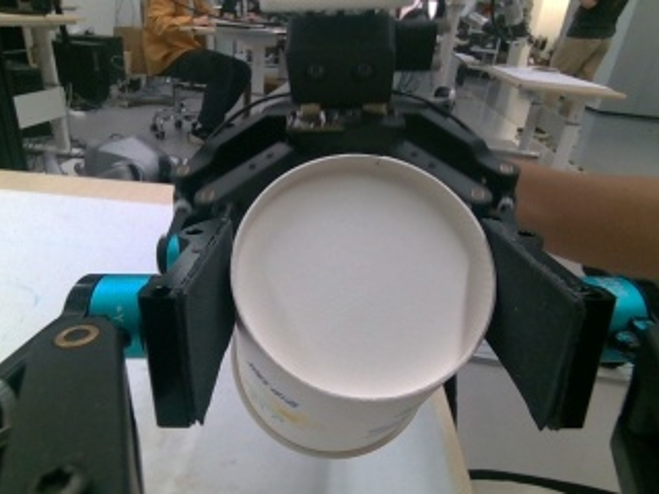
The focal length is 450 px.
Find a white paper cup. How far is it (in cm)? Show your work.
Pixel: (361, 264)
Edges: (237, 305), (491, 305)
Size in pixels = 491 - 237 = 254 px
True size ~ 5.1 cm
Depth = focal length * true size / size in pixels = 450 * 5.1 / 254 = 9.0 cm
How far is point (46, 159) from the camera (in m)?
2.197
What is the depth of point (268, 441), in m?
0.259
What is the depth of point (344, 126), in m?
0.177
